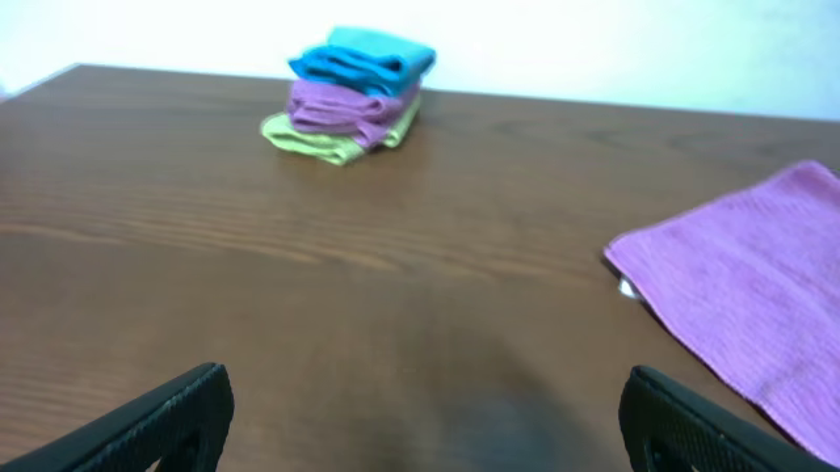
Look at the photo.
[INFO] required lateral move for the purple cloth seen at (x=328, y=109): Left.
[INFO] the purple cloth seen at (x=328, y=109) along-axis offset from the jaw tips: 36.4 centimeters.
